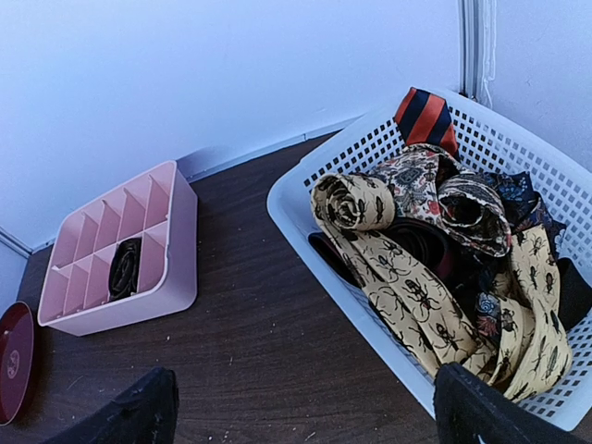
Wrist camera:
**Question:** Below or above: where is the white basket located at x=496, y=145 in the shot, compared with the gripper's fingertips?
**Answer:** Above

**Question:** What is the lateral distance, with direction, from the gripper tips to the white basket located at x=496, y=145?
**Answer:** Right by 221 millimeters

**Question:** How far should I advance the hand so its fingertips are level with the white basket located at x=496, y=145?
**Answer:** Approx. 250 millimeters

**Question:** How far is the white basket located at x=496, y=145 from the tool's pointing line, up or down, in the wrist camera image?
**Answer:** Up by 45 millimeters

